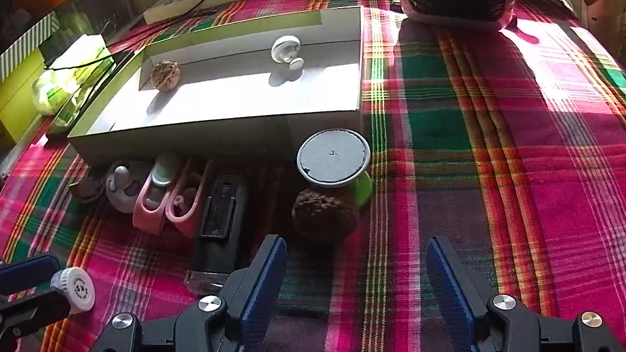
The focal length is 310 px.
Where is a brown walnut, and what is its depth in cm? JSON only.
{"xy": [325, 216], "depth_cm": 13.2}
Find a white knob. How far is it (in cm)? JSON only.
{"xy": [285, 49], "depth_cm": 24.6}
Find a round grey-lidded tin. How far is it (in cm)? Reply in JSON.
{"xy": [334, 159], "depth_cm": 14.3}
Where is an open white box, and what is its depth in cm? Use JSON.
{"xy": [214, 137], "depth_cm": 17.1}
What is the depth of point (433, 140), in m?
0.19
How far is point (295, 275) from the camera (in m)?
0.14
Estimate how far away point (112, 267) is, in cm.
14.3
